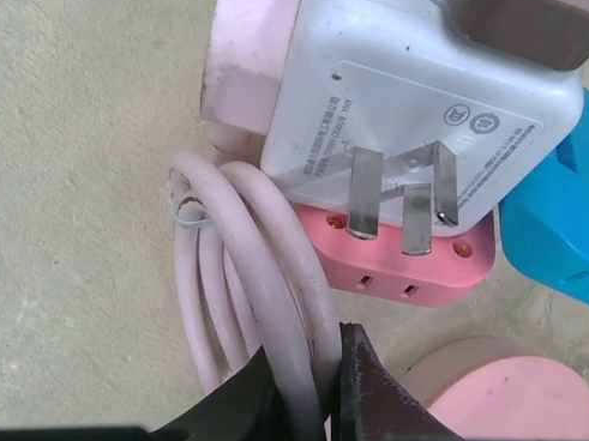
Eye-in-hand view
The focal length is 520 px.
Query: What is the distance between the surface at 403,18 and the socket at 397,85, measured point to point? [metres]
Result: 0.012 metres
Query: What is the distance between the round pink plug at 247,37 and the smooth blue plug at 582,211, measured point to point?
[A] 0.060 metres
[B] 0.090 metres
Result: B
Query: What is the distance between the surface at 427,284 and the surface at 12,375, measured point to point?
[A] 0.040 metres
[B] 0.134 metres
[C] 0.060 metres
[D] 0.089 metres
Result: B
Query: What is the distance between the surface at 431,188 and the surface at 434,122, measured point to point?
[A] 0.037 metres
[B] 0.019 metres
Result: B
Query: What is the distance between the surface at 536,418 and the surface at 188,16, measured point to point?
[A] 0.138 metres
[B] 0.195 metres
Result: B
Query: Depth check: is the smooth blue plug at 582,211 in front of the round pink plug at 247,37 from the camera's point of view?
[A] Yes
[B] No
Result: B
